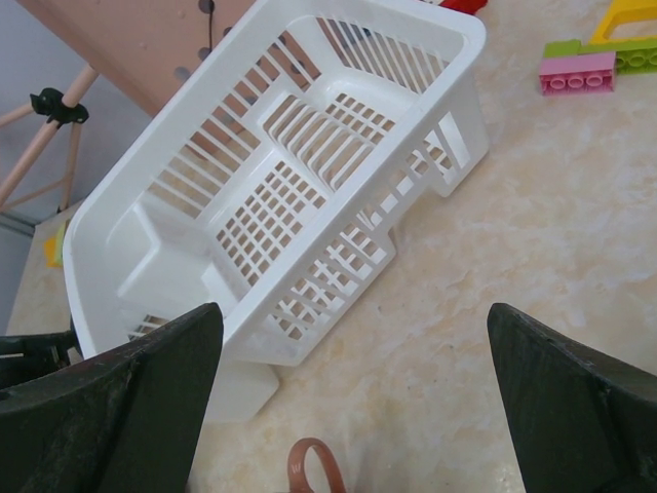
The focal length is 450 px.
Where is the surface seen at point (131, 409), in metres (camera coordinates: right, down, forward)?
(-0.039, 0.033, 0.092)

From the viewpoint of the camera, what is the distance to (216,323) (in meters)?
0.14

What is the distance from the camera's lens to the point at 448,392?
1.209ft

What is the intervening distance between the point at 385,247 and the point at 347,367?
4.83 inches

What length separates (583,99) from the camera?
1.327 feet

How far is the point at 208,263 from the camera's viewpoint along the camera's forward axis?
21.14 inches

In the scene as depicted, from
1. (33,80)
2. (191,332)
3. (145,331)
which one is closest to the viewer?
(191,332)

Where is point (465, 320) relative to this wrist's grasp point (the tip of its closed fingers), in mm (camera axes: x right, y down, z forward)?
(113, 45, 236)

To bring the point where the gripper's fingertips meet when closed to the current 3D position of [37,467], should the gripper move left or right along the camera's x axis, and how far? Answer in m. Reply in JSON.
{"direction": "left", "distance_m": 0.051}

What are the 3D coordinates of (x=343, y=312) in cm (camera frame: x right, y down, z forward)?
(1.5, 6.5, 43.6)

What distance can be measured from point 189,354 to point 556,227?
34.7cm

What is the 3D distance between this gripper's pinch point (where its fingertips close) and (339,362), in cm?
30.4

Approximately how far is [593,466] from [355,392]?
0.35m

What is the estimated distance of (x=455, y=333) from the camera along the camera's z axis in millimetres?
385

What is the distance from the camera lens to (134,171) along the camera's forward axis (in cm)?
52.9

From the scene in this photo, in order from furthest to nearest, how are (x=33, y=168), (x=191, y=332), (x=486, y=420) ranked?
1. (x=33, y=168)
2. (x=486, y=420)
3. (x=191, y=332)

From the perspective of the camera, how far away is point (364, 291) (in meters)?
0.46

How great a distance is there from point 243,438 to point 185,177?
0.33 meters

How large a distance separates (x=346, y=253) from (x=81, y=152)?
0.62m

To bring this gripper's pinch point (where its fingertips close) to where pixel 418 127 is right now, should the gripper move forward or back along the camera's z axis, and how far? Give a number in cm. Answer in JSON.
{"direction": "forward", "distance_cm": 16.6}

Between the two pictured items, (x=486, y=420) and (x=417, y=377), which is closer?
(x=486, y=420)

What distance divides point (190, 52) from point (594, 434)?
63.4 cm

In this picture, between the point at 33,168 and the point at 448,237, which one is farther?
the point at 33,168

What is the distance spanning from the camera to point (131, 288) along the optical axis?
0.50 metres

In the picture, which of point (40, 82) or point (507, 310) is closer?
point (507, 310)

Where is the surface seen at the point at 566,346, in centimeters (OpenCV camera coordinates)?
(5.5, 2.3, 9.8)

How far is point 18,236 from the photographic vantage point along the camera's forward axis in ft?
3.19
